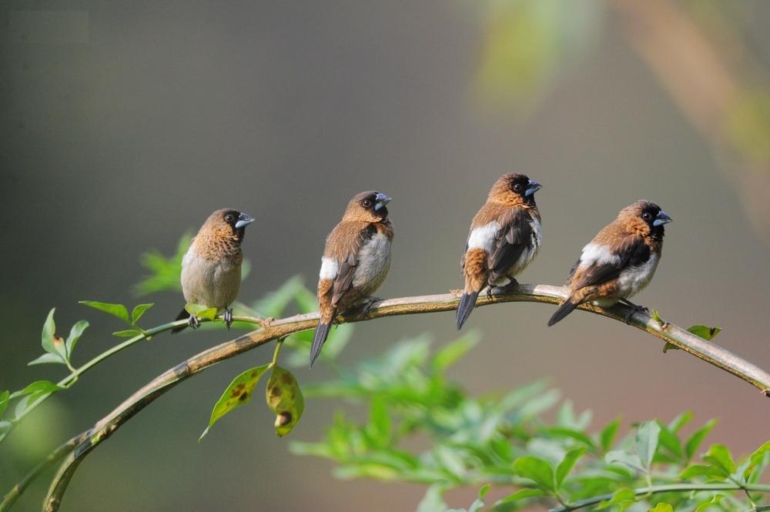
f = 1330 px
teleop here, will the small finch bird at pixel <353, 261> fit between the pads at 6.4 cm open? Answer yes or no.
yes

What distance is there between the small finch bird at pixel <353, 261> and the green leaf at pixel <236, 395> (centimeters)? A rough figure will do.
18 cm

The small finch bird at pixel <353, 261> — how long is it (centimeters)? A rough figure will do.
12 cm

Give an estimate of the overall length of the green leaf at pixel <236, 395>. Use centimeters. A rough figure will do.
5 cm

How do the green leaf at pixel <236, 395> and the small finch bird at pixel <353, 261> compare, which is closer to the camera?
the green leaf

